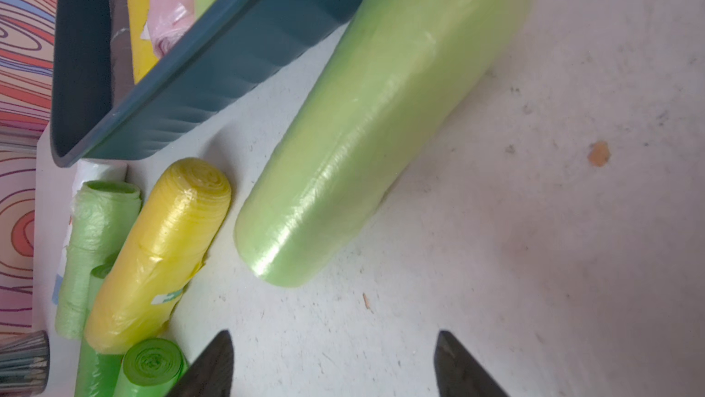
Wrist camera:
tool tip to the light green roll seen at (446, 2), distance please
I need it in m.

~0.109 m

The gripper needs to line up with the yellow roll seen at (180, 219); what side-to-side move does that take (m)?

0.100 m left

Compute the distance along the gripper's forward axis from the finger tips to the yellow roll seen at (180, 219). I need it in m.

~0.104 m

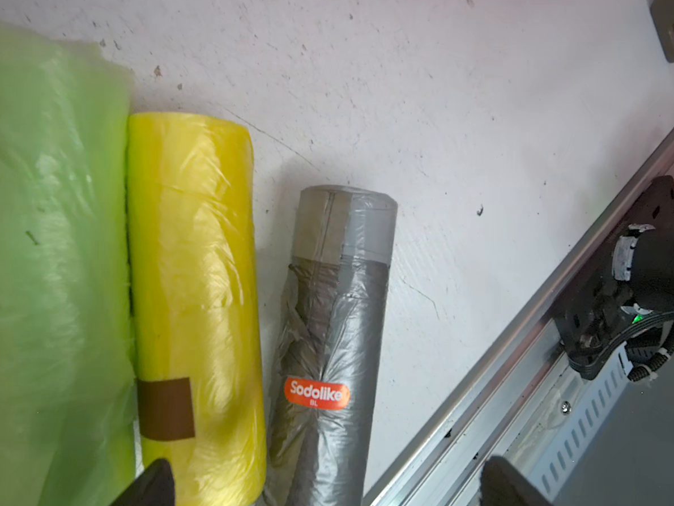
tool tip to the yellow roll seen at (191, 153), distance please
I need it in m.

~0.099 m

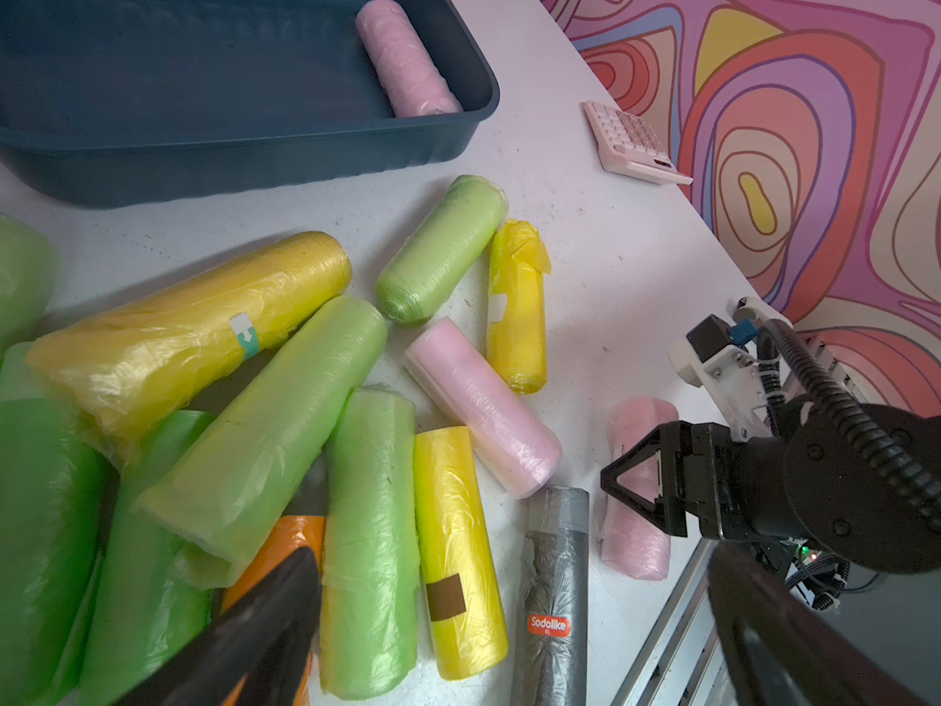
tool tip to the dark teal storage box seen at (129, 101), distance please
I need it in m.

~0.399 m

